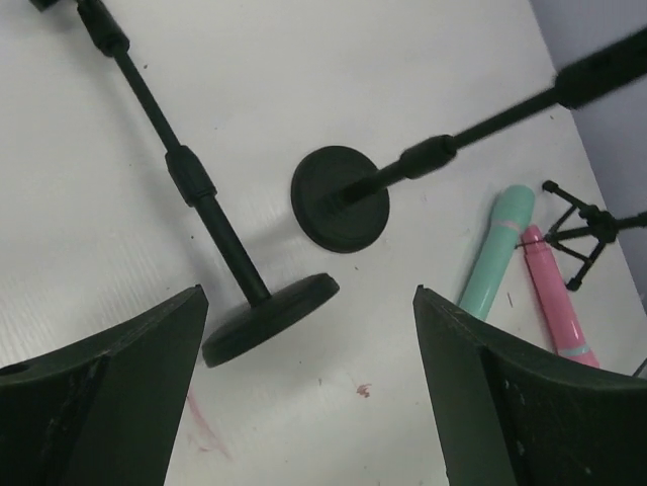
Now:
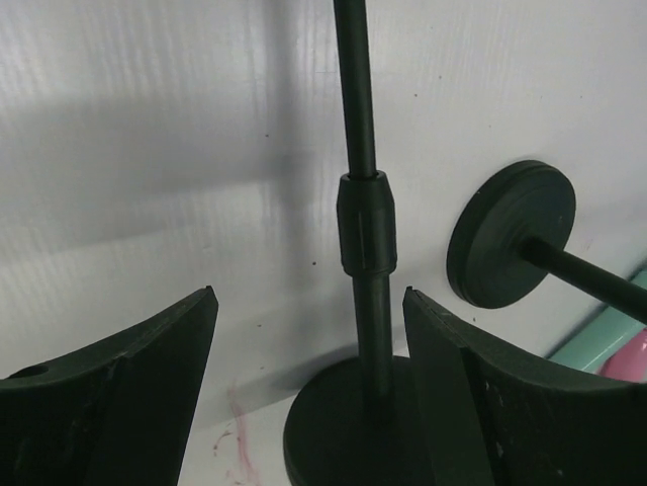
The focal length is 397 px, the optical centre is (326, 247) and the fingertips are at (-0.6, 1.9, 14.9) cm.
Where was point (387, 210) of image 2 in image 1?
[192, 158]
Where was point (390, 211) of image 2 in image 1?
[194, 159]
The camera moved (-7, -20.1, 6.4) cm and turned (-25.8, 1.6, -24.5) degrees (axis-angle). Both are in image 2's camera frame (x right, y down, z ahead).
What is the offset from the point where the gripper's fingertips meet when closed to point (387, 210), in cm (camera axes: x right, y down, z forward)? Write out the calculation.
Match in image 1: (192, 158)
Lens distortion: small
Corrected for the turn = (192, 158) rotated by (25.8, -1.6, 24.5) degrees = (249, -137)
Disparity in y = -137 - 210 = -347 px
Pixels from centre = -137 - 247 = -384 px
Depth = (focal length * move down - pixels from centre * move ahead) / disparity = (397 * (-20.1) - (-384) * 6.4) / (-347) = (-7979.7 - (-2457.6)) / (-347) = -5522.1 / (-347) = 15.9 cm
Right of the camera = (x - centre x) * depth / focal length = (387 - 326) * 15.9 / 397 = 2.4 cm
Down from the camera = (y - centre y) * depth / focal length = (210 - 247) * 15.9 / 397 = -1.5 cm
Offset = (right, down, depth) - fingertips = (2.4, -1.5, 15.9) - (-0.6, 1.9, 14.9) = (3.0, -3.4, 1.0) cm
Would closing now pinch that exact spot? no
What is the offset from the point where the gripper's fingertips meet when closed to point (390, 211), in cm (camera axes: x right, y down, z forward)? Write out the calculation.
Match in image 1: (194, 159)
Lens distortion: small
Corrected for the turn = (194, 159) rotated by (25.8, -1.6, 24.5) degrees = (251, -134)
Disparity in y = -134 - 211 = -345 px
Pixels from centre = -134 - 247 = -381 px
Depth = (focal length * move down - pixels from centre * move ahead) / disparity = (397 * (-20.1) - (-381) * 6.4) / (-345) = (-7979.7 - (-2438.4)) / (-345) = -5541.3 / (-345) = 16.1 cm
Right of the camera = (x - centre x) * depth / focal length = (390 - 326) * 16.1 / 397 = 2.6 cm
Down from the camera = (y - centre y) * depth / focal length = (211 - 247) * 16.1 / 397 = -1.5 cm
Offset = (right, down, depth) - fingertips = (2.6, -1.5, 16.1) - (-0.6, 1.9, 14.9) = (3.2, -3.4, 1.2) cm
Would closing now pinch that exact spot? no
